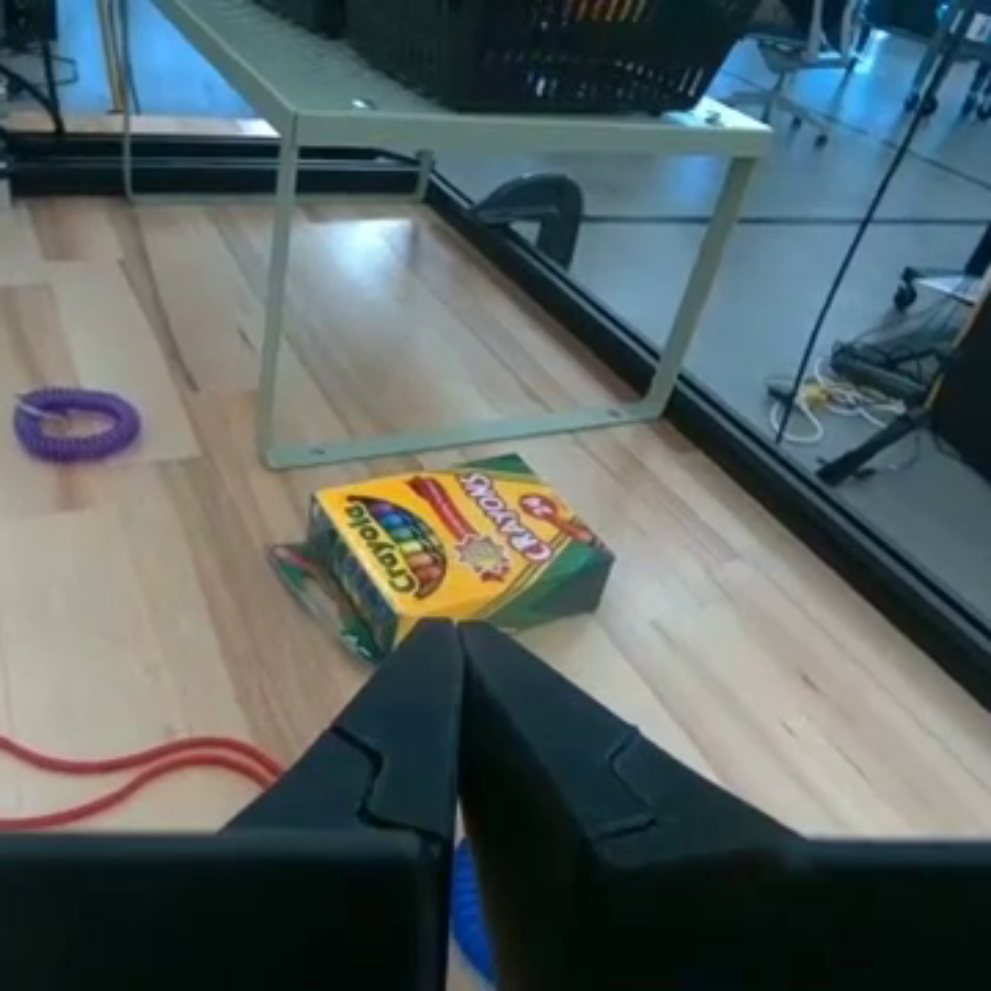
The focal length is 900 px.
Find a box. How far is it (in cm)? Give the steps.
Position in the image: (461, 540)
Edge pixels: (322, 578), (587, 527)
Size in the image = √((587 − 322)² + (578 − 527)²) = 270 px
Real size ≈ 10.5 cm
Depth = focal length × real size / size in the image = 900 × 10.5 / 270 = 35.0 cm
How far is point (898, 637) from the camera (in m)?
0.374
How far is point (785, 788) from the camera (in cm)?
30.1
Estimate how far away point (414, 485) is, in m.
0.358
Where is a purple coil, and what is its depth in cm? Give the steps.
Position in the image: (50, 403)
Edge pixels: (15, 425), (139, 425)
Size in the image = 139 − 15 = 124 px
Real size ≈ 5.3 cm
Depth = focal length × real size / size in the image = 900 × 5.3 / 124 = 38.5 cm
